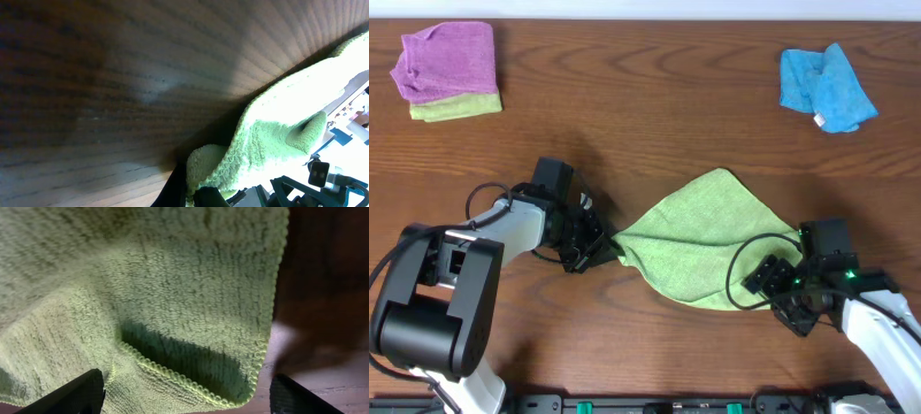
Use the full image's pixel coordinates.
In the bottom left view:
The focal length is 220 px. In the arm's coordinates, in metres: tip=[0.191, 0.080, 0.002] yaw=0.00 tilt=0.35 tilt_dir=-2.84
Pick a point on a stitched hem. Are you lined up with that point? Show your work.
Stitched hem: at (268, 313)
Spot straight below the gripper: (187, 384)
Gap right in the image ≈ 0.027 m
Gap up in the image ≈ 0.036 m
Image right, in the arm's axes = (cos(yaw), sin(yaw)) = (cos(0.00), sin(0.00)) = (1.000, 0.000)
Image up, in the arm's axes = (-sin(yaw), cos(yaw)) = (0.000, 1.000)
Move = gap right · image right + gap up · image up = 0.027 · (1.000, 0.000) + 0.036 · (0.000, 1.000) = (0.027, 0.036) m
New position = tip + move = (0.191, 0.080) + (0.027, 0.036) = (0.218, 0.116) m
Distance to move = √(0.027² + 0.036²) = 0.045 m
Lined up (within 0.02 m)? 0.045 ≥ 0.02, so no
